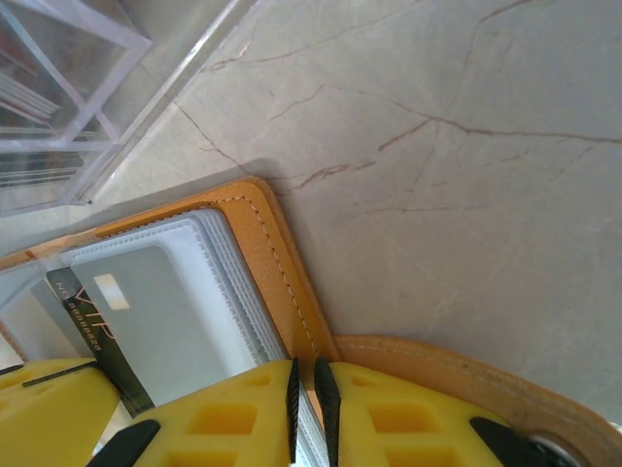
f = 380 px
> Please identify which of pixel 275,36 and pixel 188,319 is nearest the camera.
pixel 275,36
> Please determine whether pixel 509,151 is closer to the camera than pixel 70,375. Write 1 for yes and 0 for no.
1
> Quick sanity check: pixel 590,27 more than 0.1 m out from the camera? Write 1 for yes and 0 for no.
0
